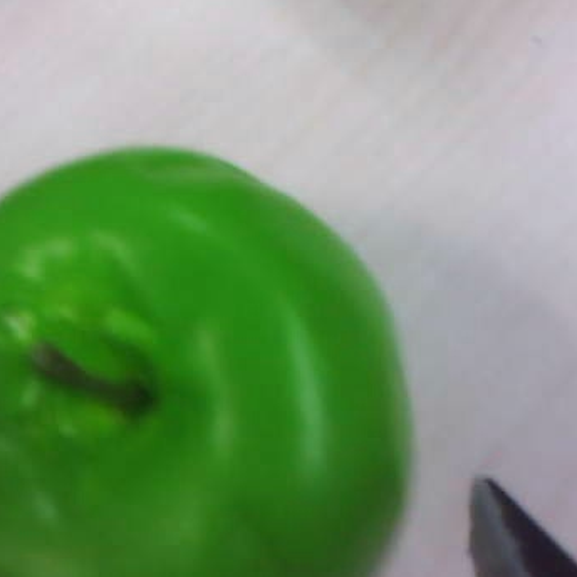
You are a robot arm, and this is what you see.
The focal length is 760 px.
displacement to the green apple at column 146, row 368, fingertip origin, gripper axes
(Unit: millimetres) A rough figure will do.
left 4; up 11; forward 9
